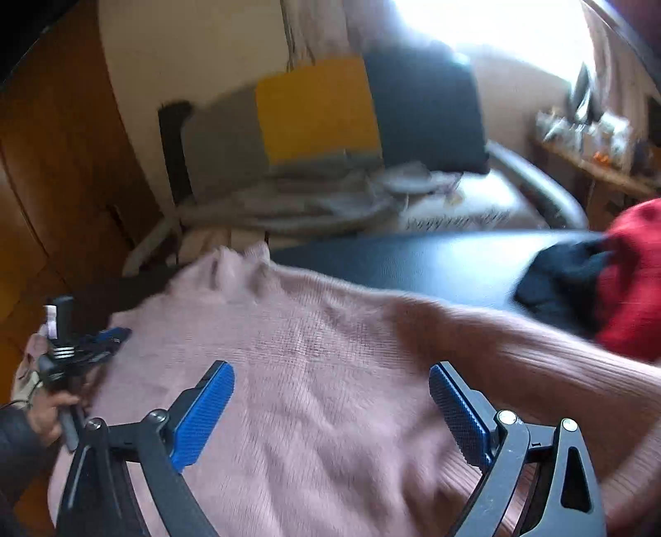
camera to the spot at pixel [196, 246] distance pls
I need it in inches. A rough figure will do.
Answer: 26 inches
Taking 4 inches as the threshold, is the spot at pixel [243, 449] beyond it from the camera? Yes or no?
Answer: yes
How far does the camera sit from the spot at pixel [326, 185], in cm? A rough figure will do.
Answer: 68 centimetres
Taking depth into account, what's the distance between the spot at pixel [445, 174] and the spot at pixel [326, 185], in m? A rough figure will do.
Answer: 0.35 metres
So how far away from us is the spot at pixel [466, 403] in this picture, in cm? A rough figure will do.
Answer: 8 centimetres
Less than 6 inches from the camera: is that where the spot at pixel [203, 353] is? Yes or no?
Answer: no
